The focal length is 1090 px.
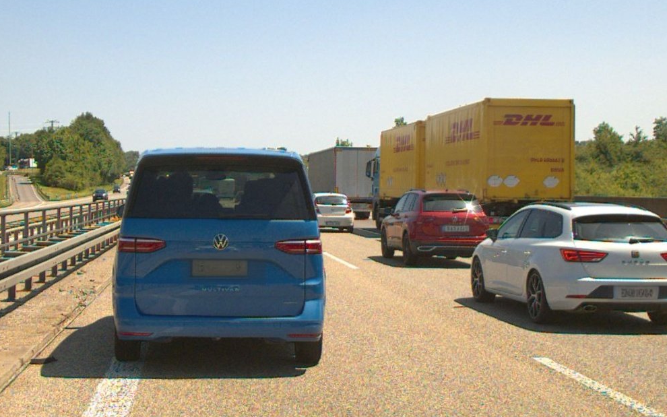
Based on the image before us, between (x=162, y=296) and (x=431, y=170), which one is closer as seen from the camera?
(x=162, y=296)

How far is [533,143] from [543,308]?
17.6m

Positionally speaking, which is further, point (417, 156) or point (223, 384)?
point (417, 156)

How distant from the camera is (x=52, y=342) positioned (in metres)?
10.7

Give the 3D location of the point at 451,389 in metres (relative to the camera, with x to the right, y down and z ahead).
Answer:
(0.91, 1.35, 8.70)

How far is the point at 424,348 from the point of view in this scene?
10.9m

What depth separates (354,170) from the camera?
204 ft

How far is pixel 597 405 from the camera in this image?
8.18 metres

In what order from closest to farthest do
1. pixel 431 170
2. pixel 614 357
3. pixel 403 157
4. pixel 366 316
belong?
pixel 614 357
pixel 366 316
pixel 431 170
pixel 403 157

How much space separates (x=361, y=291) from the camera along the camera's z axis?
55.3ft

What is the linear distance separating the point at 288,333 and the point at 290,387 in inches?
24.9

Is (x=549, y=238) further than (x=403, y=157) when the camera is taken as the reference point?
No

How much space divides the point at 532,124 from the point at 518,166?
1.16 m

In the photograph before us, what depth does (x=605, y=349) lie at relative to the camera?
11.2 metres

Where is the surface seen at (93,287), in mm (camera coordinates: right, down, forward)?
(-3560, 1134, 15989)

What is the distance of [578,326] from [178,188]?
5.85m

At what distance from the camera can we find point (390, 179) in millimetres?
44361

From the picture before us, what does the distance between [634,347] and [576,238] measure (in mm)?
1932

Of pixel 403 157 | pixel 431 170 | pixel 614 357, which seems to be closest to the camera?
pixel 614 357

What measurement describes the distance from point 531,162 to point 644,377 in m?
21.4

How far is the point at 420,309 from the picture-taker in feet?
47.3

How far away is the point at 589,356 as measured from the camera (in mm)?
10723

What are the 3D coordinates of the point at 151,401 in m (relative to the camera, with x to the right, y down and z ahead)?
(-1.33, 1.35, 7.92)
